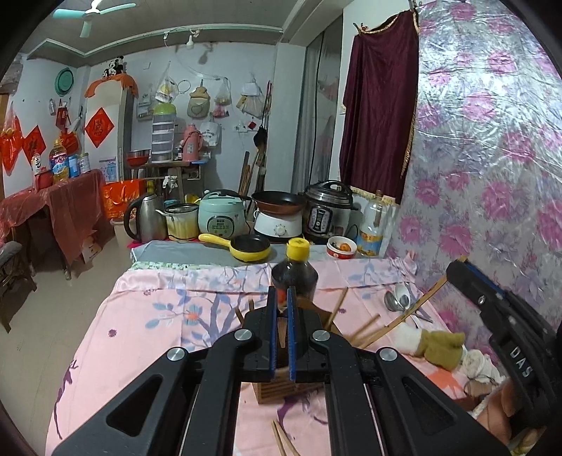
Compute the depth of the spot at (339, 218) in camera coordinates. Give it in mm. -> 1004 millimetres
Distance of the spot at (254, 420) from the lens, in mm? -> 270 millimetres
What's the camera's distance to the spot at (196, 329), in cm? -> 44.4 centimetres
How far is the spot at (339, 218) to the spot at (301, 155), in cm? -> 148.4 centimetres
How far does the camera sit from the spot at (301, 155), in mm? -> 2241 millimetres
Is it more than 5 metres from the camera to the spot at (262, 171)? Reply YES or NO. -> NO
